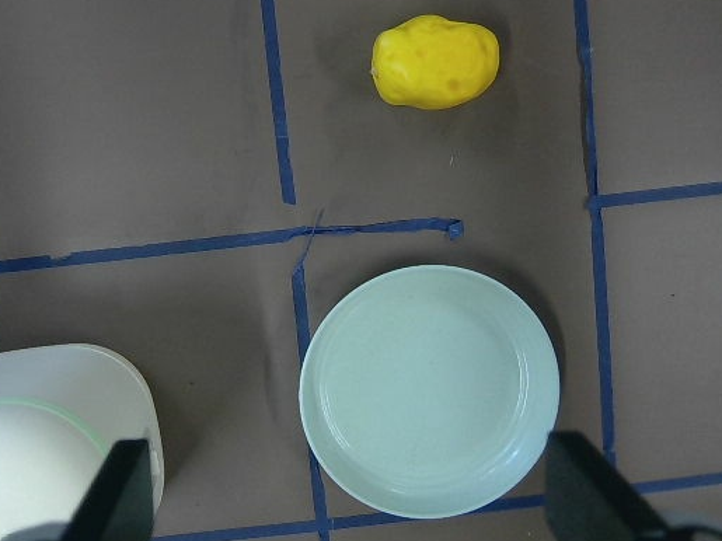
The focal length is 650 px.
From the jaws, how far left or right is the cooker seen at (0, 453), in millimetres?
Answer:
Left: 167 mm.
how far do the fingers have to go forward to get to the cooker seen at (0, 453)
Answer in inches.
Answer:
6.7 in.
